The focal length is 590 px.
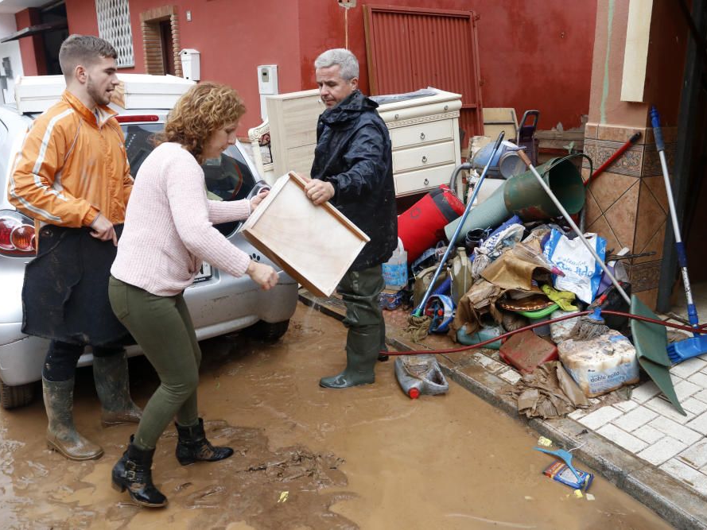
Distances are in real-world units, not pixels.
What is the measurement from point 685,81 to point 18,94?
4376 millimetres

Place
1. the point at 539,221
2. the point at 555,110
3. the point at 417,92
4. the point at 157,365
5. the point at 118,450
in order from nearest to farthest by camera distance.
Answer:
the point at 157,365, the point at 118,450, the point at 539,221, the point at 417,92, the point at 555,110

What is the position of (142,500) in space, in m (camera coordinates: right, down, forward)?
(-0.94, 1.06, 2.62)

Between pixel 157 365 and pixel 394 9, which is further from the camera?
pixel 394 9

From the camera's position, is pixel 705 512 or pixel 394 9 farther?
pixel 394 9

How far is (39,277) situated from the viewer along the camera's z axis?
2.81 m

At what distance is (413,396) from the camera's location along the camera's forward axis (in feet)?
12.0

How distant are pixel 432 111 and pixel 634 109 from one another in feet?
7.45

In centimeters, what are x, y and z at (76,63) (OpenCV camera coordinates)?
(-131, -96, 277)

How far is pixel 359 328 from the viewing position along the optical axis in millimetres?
3768

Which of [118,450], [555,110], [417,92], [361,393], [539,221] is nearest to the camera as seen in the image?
[118,450]

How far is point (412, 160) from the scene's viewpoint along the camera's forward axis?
6125 millimetres

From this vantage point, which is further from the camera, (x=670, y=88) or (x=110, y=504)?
(x=670, y=88)

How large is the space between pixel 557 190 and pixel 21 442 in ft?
13.4

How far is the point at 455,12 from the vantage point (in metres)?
7.65

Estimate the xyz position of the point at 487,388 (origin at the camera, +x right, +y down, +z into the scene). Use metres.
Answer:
(0.83, 0.77, 3.68)

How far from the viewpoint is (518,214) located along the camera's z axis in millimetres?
4726

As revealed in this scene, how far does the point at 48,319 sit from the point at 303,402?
1548 millimetres

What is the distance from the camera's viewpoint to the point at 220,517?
264 centimetres

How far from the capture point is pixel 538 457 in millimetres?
3118

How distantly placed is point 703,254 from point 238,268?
4.70 meters

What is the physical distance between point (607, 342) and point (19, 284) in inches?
134

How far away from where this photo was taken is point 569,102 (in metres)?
7.37
